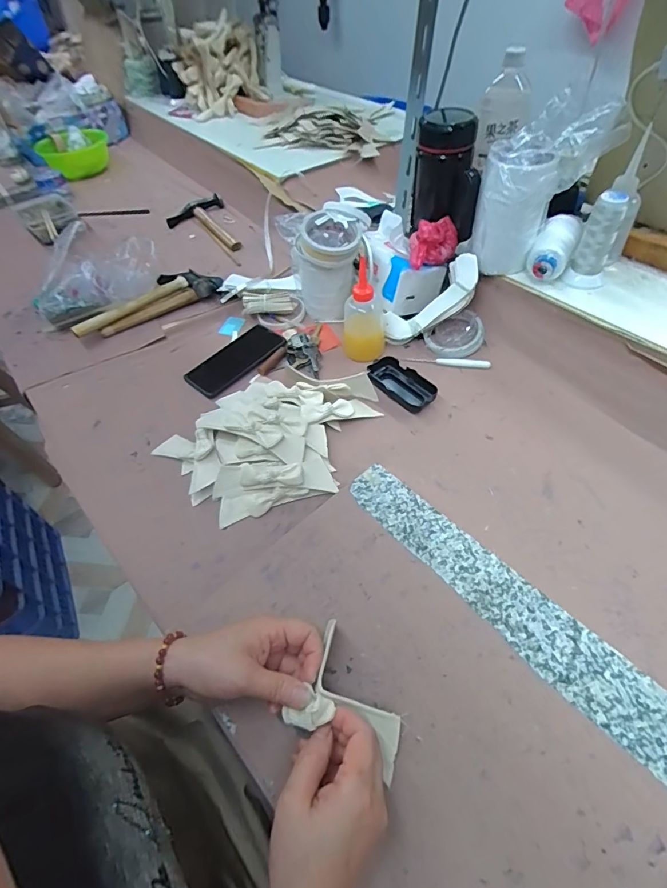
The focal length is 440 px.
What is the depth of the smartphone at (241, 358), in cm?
71.0
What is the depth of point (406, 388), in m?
0.641
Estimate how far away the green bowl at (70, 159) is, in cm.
128.3
